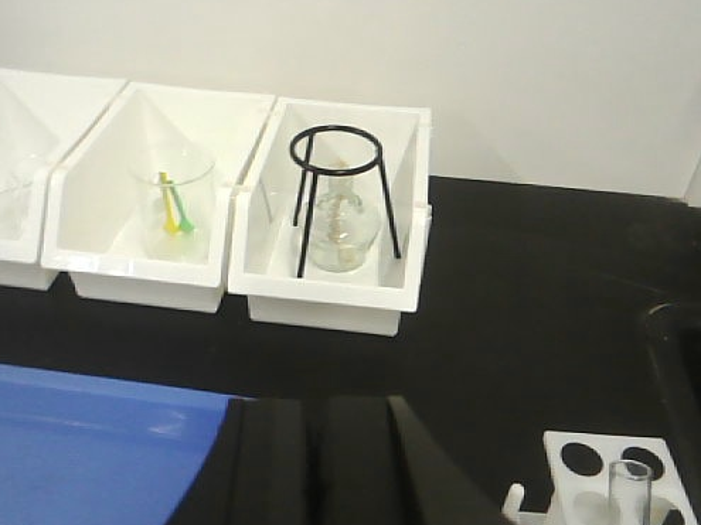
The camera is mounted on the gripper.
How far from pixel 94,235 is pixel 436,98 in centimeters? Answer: 37.9
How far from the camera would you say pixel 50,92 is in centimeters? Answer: 73.1
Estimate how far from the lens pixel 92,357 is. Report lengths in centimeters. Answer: 57.1
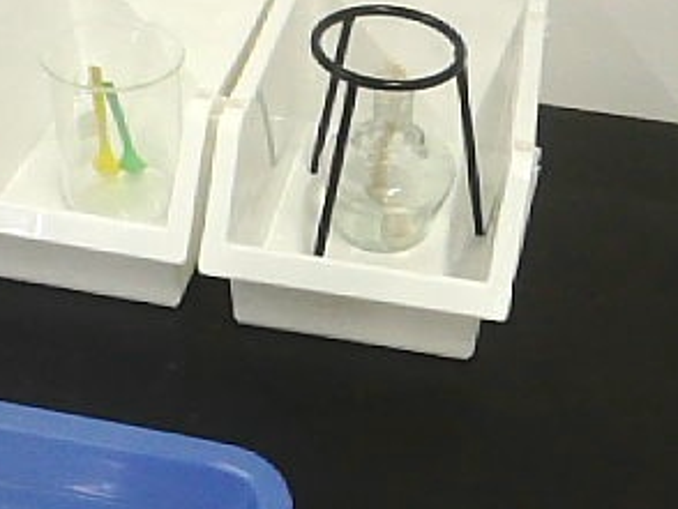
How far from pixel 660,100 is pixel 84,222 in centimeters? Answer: 41.7
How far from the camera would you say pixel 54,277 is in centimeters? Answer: 62.0
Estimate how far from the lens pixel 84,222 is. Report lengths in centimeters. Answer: 57.0
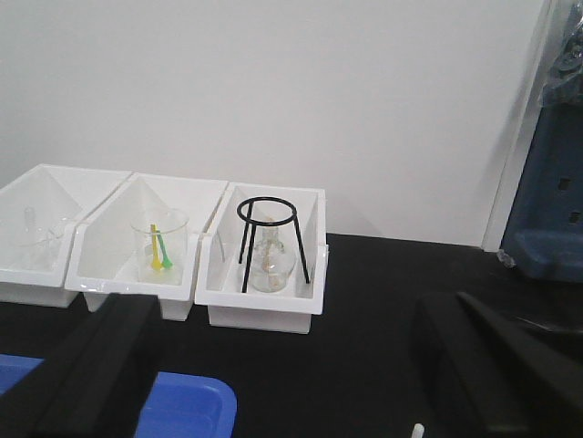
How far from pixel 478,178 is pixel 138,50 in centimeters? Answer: 58.6
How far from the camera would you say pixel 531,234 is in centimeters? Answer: 74.7
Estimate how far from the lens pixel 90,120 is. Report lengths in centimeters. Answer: 76.5
